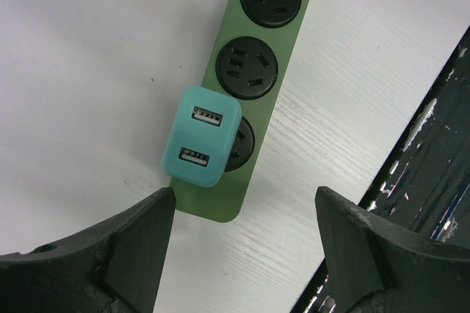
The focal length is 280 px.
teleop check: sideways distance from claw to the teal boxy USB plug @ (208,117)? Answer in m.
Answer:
left by 0.015m
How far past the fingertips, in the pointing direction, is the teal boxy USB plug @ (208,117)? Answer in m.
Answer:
0.009m
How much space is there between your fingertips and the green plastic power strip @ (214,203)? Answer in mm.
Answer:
28mm
